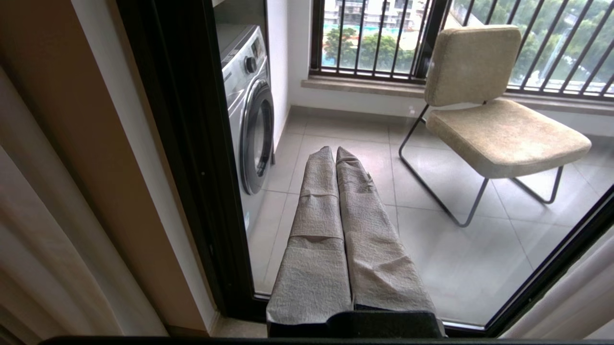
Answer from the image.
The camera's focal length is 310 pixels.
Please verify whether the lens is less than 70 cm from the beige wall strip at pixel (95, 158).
Yes
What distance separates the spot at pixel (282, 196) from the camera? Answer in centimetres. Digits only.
159.5
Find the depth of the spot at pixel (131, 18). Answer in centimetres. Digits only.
47.4
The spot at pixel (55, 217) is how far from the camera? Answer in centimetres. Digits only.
57.0
